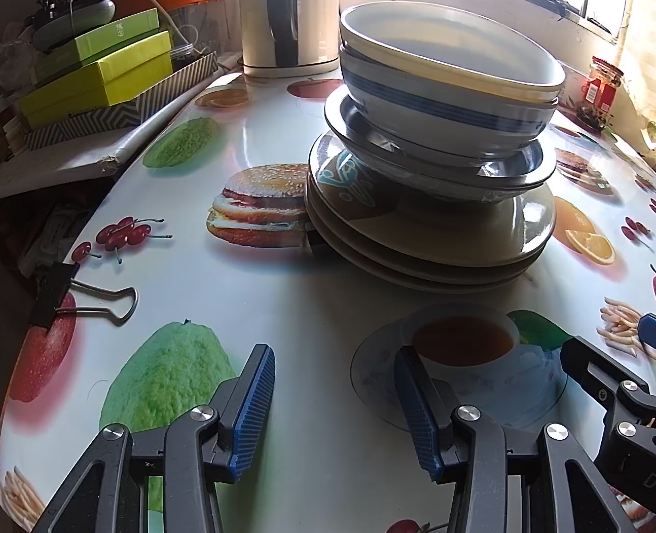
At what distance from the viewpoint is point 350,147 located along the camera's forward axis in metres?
0.128

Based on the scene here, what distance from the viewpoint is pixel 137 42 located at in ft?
0.911

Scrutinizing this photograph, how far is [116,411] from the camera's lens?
107 millimetres

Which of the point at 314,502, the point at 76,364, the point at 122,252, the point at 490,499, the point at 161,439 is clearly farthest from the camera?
the point at 122,252

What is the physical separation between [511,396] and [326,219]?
119 mm

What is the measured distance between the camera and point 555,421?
10.2 cm

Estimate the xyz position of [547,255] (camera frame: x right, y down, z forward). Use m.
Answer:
(0.140, -0.008, 0.164)

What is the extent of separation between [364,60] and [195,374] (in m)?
0.147

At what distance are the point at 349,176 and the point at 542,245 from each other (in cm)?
10.7

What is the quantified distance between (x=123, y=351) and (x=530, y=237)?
21.0cm

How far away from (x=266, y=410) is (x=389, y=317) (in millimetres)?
68

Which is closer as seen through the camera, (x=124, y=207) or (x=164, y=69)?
(x=124, y=207)

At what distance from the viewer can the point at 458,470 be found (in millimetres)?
60

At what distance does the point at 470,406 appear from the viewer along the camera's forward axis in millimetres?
76

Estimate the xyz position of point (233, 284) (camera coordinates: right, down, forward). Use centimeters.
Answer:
(-4.8, 0.9, 15.2)

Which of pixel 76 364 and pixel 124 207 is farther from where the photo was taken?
pixel 124 207

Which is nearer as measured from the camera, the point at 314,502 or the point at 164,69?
the point at 314,502

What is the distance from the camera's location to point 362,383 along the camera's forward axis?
12.1 cm

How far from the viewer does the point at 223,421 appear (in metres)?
0.074

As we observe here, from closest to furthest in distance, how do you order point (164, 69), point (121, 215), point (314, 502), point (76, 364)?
point (314, 502)
point (76, 364)
point (121, 215)
point (164, 69)

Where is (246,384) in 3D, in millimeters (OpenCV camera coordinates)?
(-27, 38, 93)

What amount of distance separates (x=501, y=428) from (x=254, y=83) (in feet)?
1.398

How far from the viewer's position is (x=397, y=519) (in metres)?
0.084
